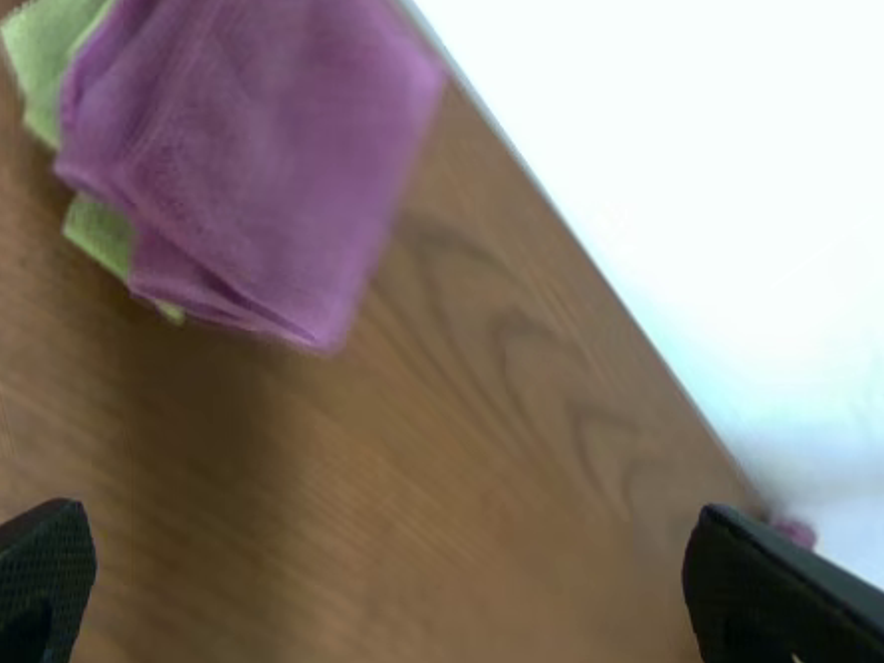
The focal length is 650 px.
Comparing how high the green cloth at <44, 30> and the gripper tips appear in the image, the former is higher.
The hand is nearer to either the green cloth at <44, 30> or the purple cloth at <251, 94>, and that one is the purple cloth.
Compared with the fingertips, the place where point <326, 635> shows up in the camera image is lower.
